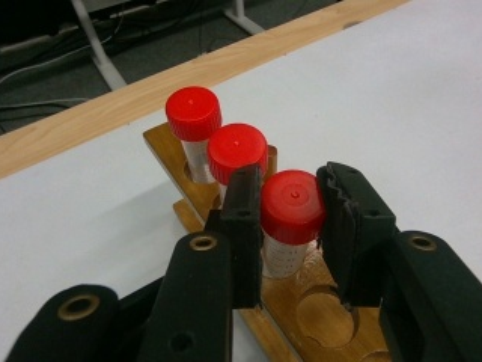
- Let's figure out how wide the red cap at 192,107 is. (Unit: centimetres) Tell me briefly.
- roughly 2.0 cm
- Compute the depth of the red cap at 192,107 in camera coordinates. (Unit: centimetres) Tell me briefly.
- Roughly 12.2 cm.
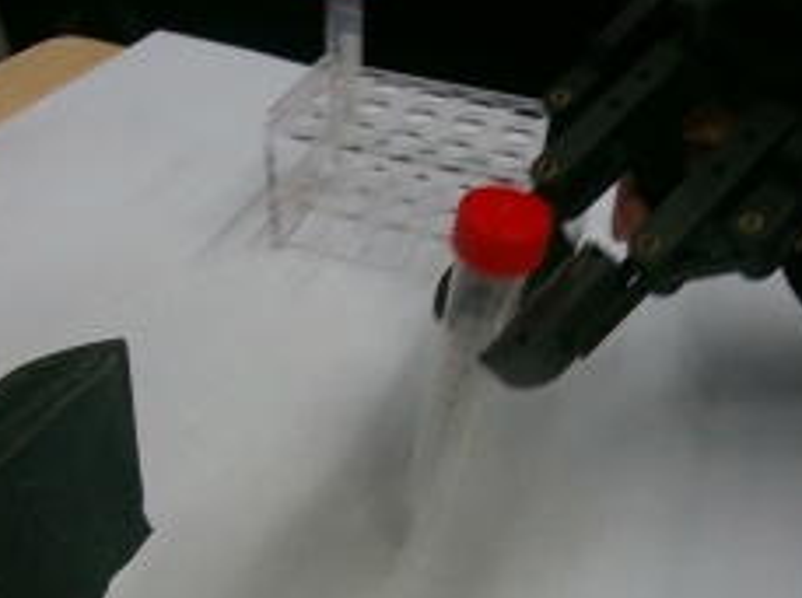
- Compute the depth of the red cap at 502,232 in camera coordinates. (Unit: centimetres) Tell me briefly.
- Roughly 16.2 cm.
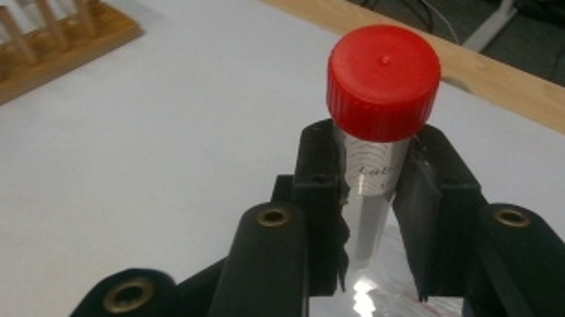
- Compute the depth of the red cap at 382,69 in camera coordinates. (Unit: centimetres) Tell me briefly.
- Roughly 7.3 cm.
